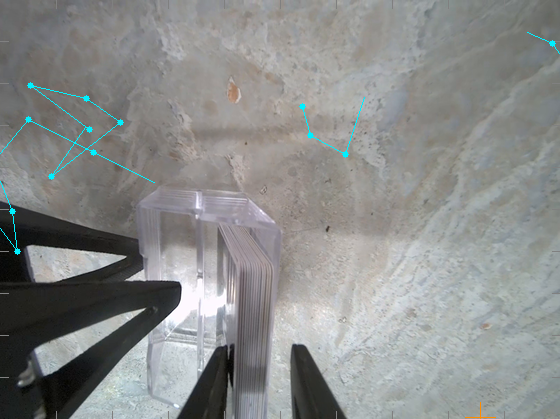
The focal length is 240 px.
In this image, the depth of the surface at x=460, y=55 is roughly 132 mm.
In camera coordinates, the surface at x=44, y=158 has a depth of 147 mm.
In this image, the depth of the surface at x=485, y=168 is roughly 140 mm.
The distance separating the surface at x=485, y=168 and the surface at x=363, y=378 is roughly 144 mm.
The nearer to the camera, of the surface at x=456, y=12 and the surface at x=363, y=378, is the surface at x=456, y=12.
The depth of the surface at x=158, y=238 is 148 mm.
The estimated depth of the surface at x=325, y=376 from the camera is 164 mm.
